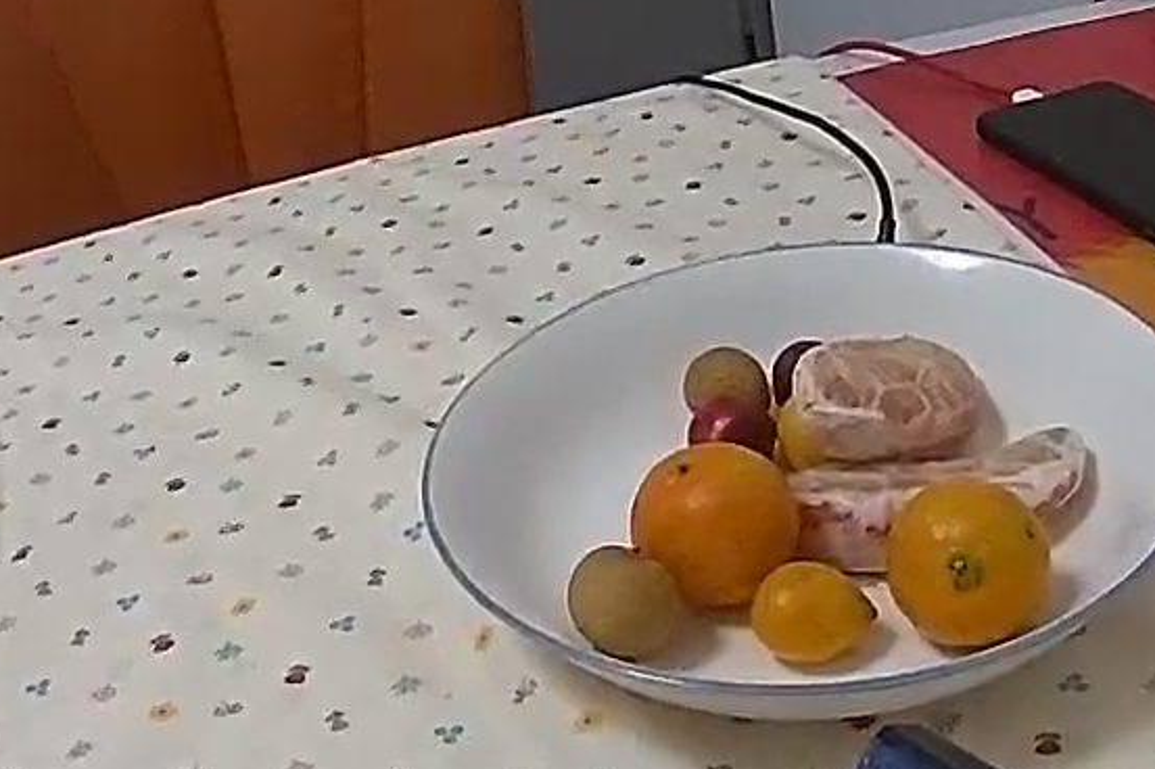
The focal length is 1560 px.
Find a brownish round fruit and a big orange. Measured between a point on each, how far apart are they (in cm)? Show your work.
Brownish round fruit: at (631, 615), depth ≈ 36.9 cm
Big orange: at (713, 510), depth ≈ 37.5 cm
Offset across the image ≈ 3.2 cm
Depth offset = 37.5 - 36.9 = 0.6 cm
Total distance = sqrt(offset across the image^2 + depth offset^2) = sqrt(3.2^2 + 0.6^2) = 3.3 cm
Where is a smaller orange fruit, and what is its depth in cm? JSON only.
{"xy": [968, 567], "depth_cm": 33.6}
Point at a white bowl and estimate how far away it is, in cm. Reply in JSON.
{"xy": [537, 454], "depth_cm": 44.8}
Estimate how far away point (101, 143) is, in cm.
121.7
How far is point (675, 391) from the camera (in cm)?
47.0
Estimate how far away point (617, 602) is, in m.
0.369
